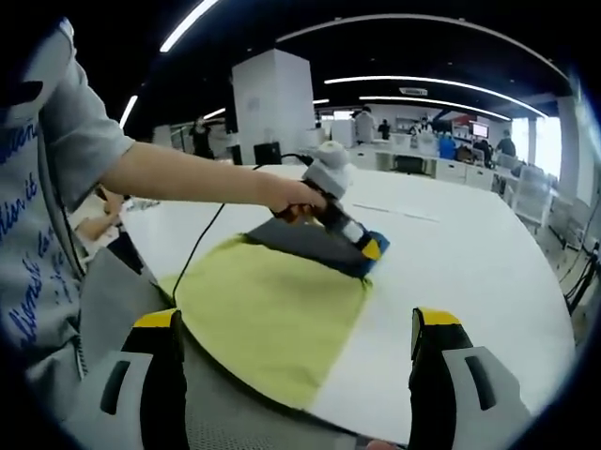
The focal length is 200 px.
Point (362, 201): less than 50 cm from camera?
no
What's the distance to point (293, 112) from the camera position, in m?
Close to 2.879 m.
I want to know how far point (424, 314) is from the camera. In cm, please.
8.6 cm from the camera.
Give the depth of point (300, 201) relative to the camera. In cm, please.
Around 26.8 cm.
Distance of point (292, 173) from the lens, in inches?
Point (292, 173) sits about 45.0 in away.
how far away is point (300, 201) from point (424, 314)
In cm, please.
roughly 21.1 cm
